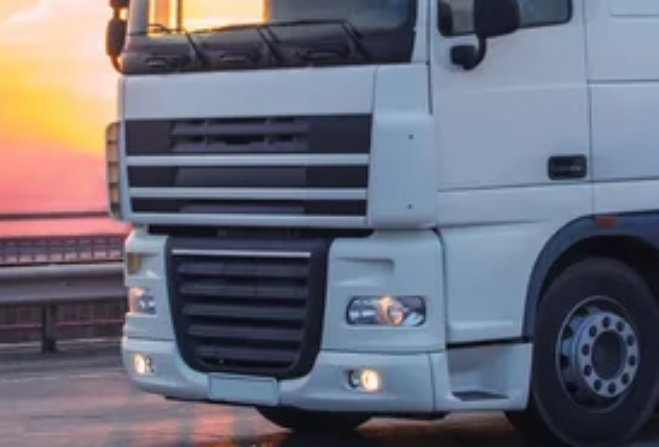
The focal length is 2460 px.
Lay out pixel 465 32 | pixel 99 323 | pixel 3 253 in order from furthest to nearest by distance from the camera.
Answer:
1. pixel 3 253
2. pixel 99 323
3. pixel 465 32

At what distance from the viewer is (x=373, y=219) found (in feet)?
38.7

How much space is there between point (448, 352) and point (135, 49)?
97.7 inches

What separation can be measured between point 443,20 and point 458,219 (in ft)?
3.21

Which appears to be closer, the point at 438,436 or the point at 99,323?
the point at 438,436

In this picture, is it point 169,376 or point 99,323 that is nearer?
point 169,376

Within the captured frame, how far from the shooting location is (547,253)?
1224cm

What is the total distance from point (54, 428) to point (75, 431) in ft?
0.63

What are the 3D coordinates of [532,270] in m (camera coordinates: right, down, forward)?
(1.01, 0.23, 12.20)

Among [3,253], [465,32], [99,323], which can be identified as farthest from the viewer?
[3,253]

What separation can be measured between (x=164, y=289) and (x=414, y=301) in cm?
166

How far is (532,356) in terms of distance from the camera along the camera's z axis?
40.2 feet

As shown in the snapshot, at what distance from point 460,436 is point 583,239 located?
156cm

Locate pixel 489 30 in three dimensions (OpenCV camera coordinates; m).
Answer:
(0.76, -0.93, 11.73)

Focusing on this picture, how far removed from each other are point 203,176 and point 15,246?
15.4m

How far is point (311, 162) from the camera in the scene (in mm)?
12014

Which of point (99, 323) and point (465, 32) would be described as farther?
point (99, 323)

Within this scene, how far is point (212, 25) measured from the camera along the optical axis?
12624 mm

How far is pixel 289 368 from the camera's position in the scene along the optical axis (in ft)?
40.3

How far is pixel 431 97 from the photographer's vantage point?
11758 millimetres

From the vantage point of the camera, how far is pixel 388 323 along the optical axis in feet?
39.0

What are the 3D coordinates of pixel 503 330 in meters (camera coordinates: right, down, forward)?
(0.86, 0.53, 12.08)

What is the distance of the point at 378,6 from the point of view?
11.9m
